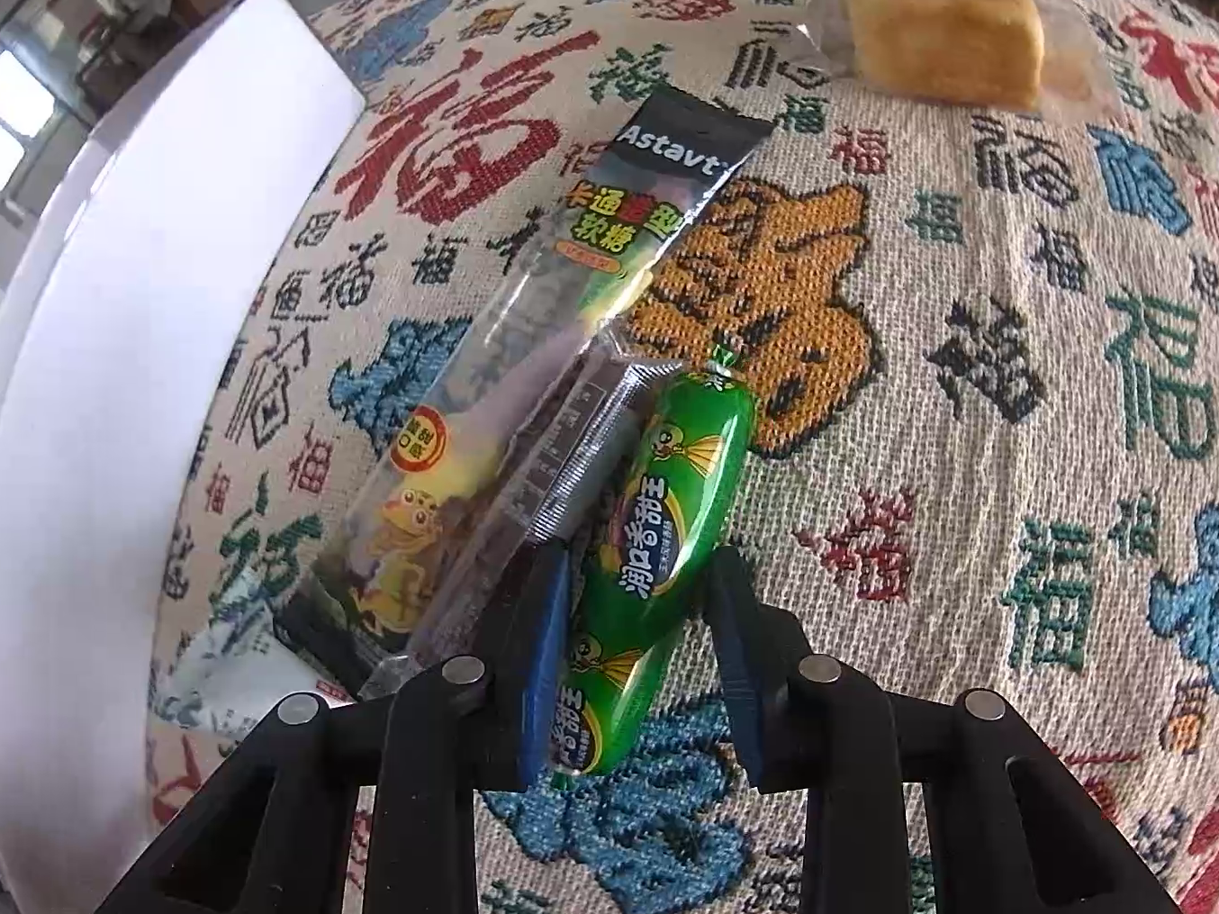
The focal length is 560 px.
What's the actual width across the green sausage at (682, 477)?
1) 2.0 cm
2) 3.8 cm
1
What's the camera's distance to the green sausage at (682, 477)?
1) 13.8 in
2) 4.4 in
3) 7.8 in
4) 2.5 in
2
